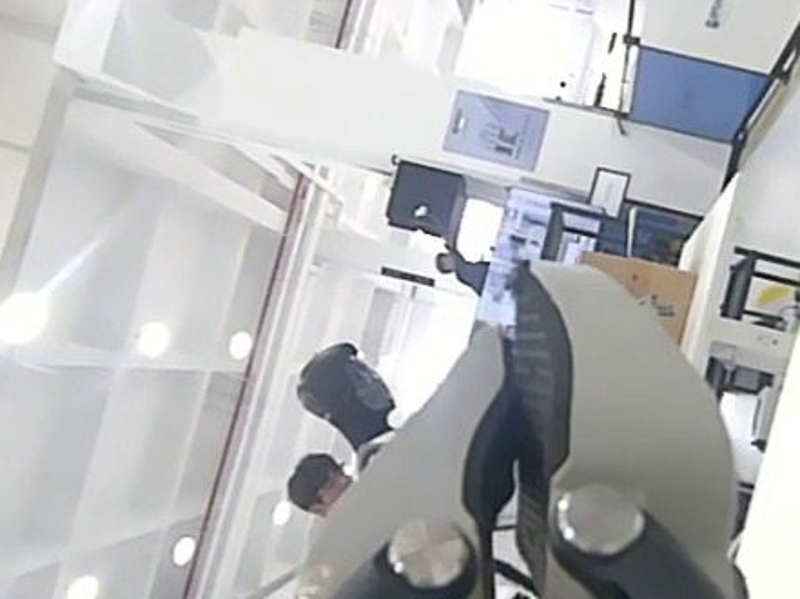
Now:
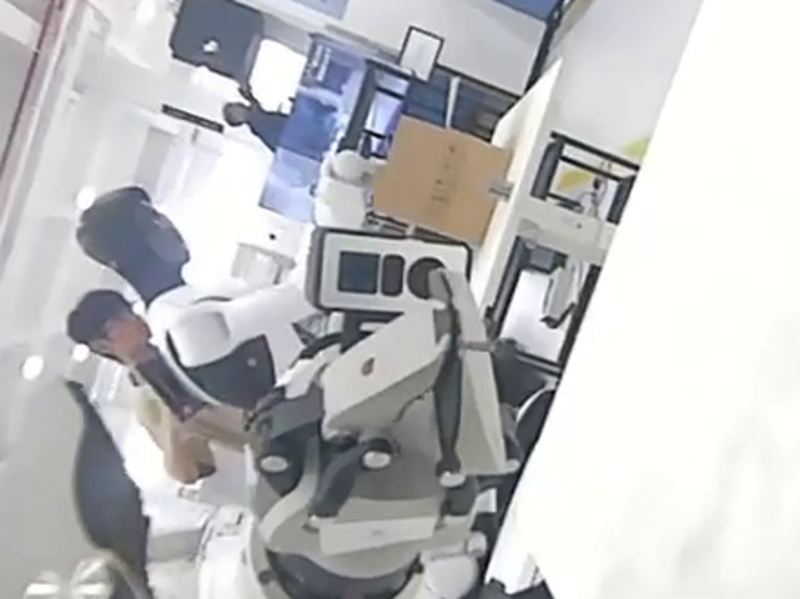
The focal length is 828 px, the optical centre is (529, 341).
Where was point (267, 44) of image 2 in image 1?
[470, 202]
